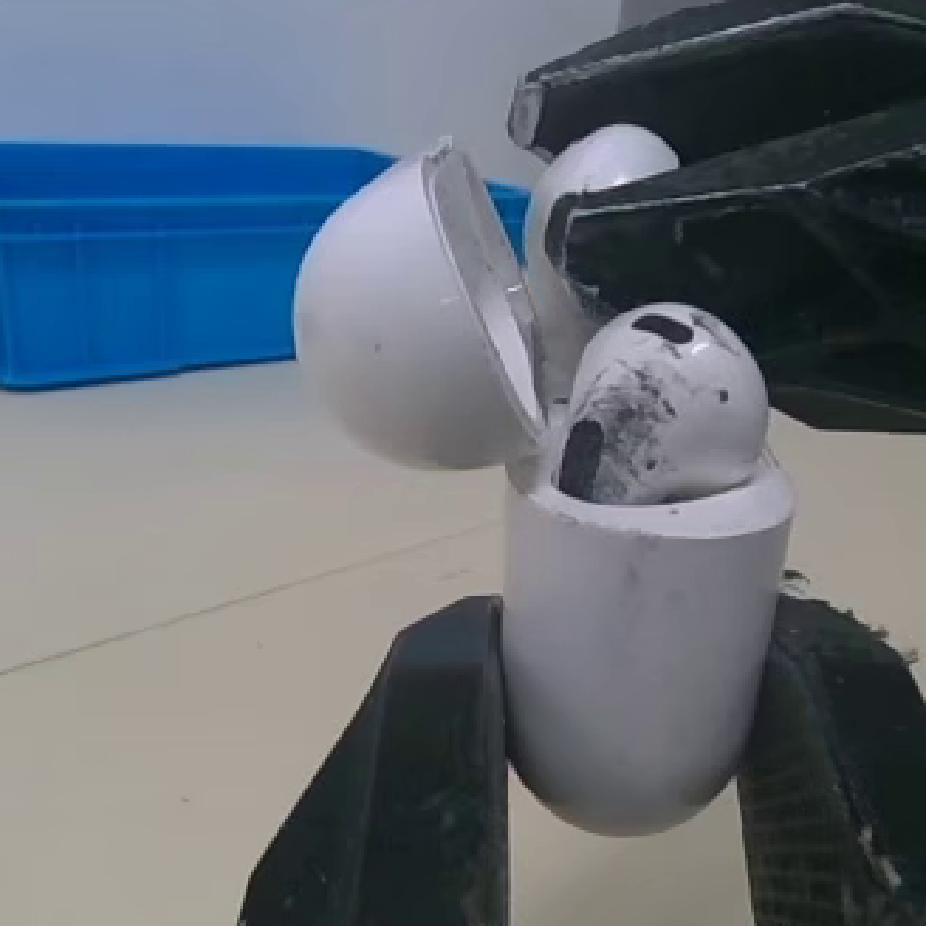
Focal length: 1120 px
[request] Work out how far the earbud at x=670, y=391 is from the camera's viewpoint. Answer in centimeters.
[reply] 7.2cm.
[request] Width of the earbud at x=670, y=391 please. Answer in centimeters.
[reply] 1.3cm.
